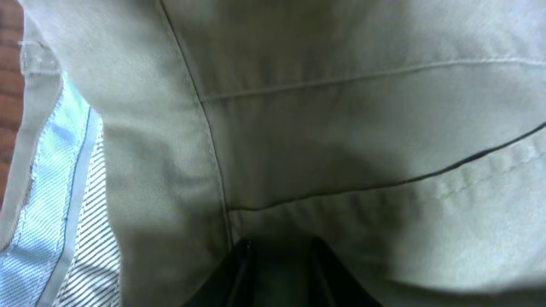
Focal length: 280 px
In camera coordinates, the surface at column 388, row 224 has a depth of 4.0 in.
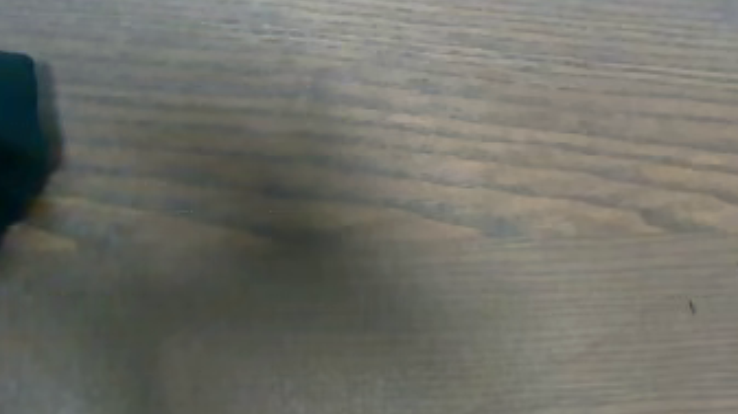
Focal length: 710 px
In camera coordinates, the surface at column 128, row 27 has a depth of 12.6 in.
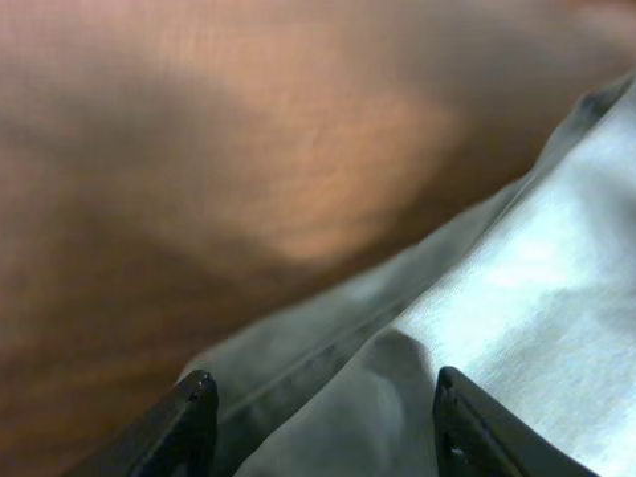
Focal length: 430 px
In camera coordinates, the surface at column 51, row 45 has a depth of 5.7 in.
